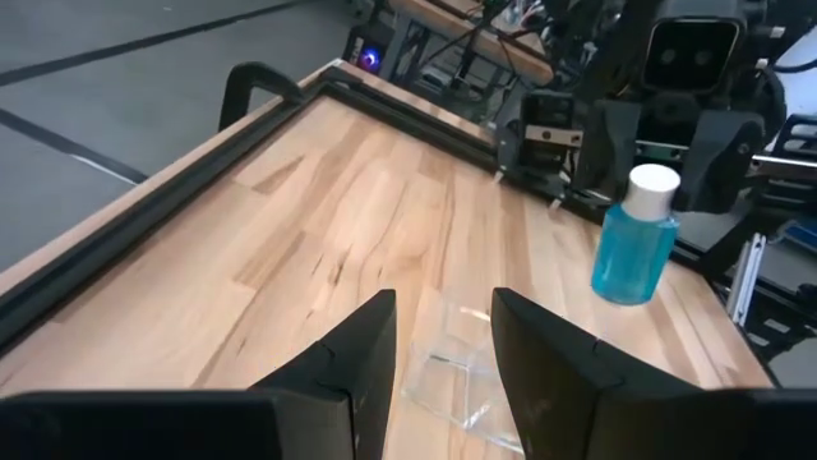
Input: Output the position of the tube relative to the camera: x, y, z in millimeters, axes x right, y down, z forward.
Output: [117, 3, 215]
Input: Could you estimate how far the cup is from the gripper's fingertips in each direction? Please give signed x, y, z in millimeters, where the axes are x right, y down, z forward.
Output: [23, 97, 239]
